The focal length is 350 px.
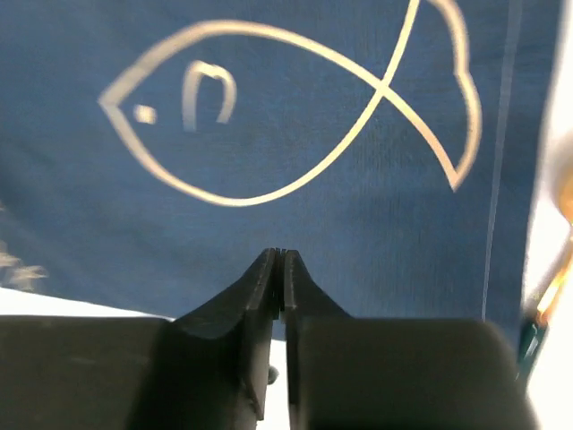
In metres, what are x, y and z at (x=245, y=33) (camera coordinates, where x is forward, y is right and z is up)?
(0.192, -0.027, 0.099)

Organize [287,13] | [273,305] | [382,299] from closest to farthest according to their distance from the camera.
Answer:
[273,305] → [287,13] → [382,299]

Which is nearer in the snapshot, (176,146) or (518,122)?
(518,122)

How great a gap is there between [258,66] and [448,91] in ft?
0.332

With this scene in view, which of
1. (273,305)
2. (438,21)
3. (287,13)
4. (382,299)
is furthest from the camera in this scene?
(382,299)

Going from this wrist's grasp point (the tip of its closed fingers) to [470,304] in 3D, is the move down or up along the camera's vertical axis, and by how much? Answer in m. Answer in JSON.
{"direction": "down", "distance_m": 0.033}

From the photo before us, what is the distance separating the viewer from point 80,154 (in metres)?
0.263

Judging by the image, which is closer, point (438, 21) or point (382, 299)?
point (438, 21)

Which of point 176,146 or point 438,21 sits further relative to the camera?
point 176,146

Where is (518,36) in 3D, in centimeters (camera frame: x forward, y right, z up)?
(15.4, 10.0, 7.8)

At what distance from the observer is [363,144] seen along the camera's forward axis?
19.1 cm

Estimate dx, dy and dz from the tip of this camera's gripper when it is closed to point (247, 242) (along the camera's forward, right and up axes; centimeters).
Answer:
(8.9, -2.6, -0.1)

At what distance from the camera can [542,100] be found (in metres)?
0.159

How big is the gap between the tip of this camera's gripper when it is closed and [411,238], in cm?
8.6

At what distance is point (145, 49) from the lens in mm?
216

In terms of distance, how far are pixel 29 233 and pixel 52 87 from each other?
0.463 feet

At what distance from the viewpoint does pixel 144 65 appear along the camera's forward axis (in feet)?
0.719

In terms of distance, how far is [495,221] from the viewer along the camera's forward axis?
0.182 m

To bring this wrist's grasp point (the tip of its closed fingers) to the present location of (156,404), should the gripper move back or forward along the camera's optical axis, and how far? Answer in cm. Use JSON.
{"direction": "back", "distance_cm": 11.5}

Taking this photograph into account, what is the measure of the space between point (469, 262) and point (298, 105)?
12.8 cm

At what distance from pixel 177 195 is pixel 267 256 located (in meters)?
0.135

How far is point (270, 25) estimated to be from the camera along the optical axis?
187 mm

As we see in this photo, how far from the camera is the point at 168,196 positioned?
9.74 inches

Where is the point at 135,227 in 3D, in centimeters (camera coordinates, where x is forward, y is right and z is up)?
(26.8, -12.2, -1.2)

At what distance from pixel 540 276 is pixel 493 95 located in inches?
3.85

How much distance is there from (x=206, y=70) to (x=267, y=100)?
0.042m

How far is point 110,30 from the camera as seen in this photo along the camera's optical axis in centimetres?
22.0
